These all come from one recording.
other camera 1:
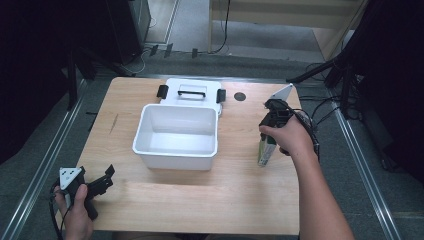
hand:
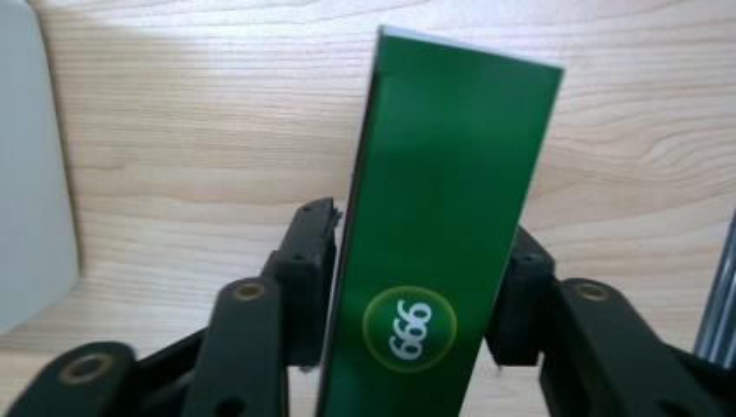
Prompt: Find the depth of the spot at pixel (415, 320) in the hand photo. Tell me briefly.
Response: Looks like 0.075 metres.

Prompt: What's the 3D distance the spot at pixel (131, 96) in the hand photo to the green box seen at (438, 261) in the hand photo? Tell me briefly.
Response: Looks like 0.195 metres.

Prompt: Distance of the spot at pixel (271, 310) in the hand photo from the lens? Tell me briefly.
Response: That's 0.065 metres.

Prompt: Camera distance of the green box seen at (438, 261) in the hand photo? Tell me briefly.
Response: About 0.072 metres from the camera.

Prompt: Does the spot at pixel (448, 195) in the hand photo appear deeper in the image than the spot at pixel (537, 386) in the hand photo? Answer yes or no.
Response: No.

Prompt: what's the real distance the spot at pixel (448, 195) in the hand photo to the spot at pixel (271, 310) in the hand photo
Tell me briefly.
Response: 0.037 metres or so.

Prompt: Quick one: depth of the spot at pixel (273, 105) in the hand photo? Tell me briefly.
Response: Around 0.194 metres.

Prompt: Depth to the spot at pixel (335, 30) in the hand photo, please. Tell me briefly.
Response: The spot at pixel (335, 30) in the hand photo sits about 0.184 metres away.

